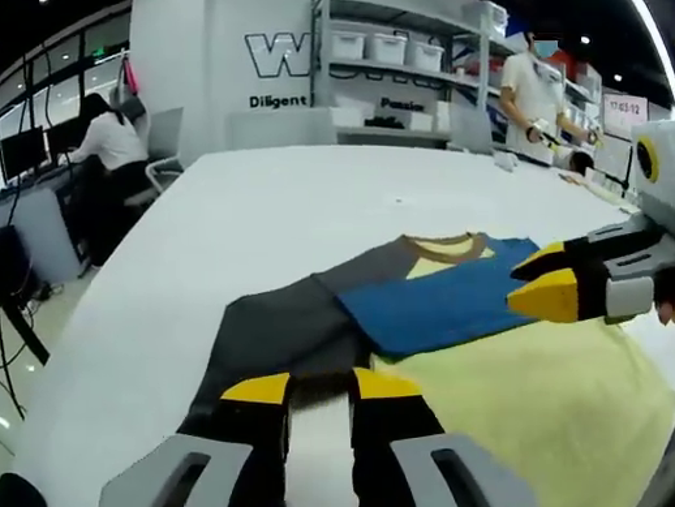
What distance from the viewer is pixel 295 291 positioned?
268 mm

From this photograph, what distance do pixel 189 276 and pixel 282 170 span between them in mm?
446

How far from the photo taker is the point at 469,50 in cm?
234.4

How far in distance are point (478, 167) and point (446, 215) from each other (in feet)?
1.874

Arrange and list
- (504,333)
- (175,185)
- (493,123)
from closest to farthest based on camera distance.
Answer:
1. (504,333)
2. (175,185)
3. (493,123)

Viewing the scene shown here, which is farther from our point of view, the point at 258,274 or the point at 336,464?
the point at 258,274

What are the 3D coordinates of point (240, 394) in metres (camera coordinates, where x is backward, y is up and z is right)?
(-0.082, -0.049, -0.033)

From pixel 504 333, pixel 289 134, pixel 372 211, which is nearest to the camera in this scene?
pixel 504 333

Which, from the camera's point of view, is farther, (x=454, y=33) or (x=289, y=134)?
(x=454, y=33)

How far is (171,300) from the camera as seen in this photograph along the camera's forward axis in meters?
0.246

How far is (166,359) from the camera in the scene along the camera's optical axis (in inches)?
7.30

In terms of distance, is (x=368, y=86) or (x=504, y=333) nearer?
(x=504, y=333)

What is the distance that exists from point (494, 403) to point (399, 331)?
10.1 cm

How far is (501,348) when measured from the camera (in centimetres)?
20.8

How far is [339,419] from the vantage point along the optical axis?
0.162 meters

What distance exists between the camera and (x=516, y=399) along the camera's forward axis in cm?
16.1

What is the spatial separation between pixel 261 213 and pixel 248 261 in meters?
0.140

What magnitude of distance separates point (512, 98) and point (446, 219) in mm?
1354

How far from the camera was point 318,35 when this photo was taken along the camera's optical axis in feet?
6.301

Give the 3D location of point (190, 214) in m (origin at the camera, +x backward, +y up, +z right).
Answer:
(-0.426, 0.067, -0.251)

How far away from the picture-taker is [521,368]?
0.186m

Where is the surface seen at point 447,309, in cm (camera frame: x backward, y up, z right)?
(-24.7, -5.3, 10.6)

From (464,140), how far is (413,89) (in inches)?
38.15
